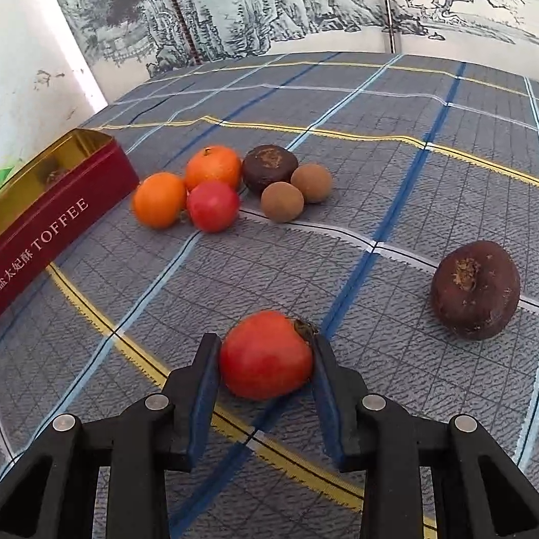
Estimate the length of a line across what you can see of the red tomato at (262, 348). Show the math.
Actual size: about 3.2 cm
Edges: (252, 313), (276, 397)
Apparent size = sqrt((276 - 252)^2 + (397 - 313)^2) = 87 px
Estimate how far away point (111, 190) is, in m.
0.247
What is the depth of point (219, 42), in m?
0.637
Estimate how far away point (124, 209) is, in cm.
24.4
